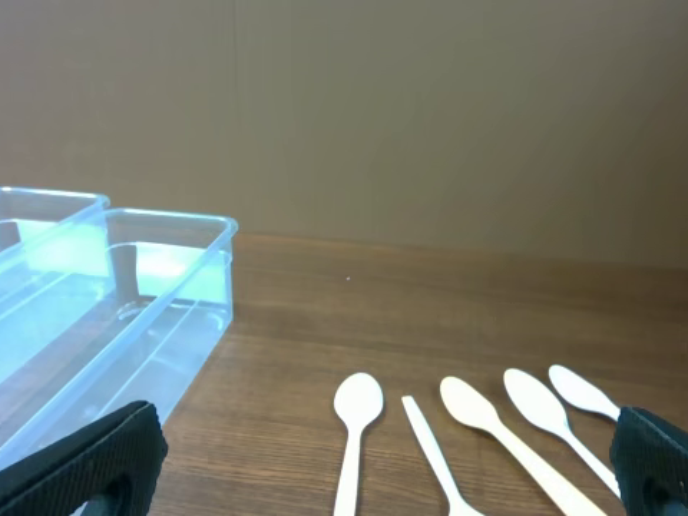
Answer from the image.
By how much should the gripper move forward to bring its tips level with the container at pixel <91, 341>? Give it in cm. A rough figure will do. -> That'd be 26 centimeters.
Which direction, left or right, aligns the end effector with the container at pixel <91, 341>? -> The container at pixel <91, 341>? left.
Horizontal alignment with the white spoon at pixel <357, 402> requires moving which way, left or right? -> Left, as far as I can tell.
How far past the fingertips, in the pointing direction, is the white spoon at pixel <357, 402>? Give it in cm. A rough figure will do. -> Close to 21 centimeters.
